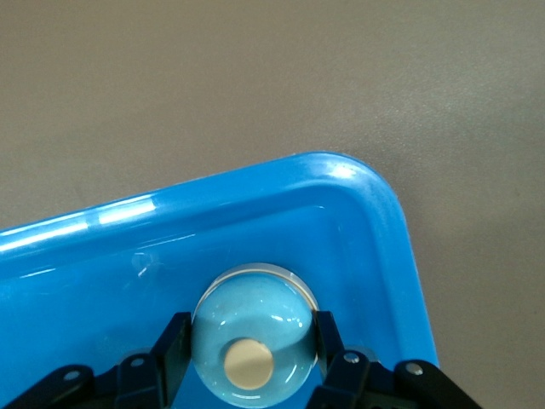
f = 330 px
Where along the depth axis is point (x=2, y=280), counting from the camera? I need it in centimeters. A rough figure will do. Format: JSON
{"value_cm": 18}

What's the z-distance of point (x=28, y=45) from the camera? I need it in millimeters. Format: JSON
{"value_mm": 176}

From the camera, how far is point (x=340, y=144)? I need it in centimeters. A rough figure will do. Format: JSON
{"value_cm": 17}

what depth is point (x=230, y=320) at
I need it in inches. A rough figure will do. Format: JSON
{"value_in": 5}

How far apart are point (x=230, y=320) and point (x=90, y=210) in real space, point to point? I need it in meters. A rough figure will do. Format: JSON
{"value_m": 0.08}

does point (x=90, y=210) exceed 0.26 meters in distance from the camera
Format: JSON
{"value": false}

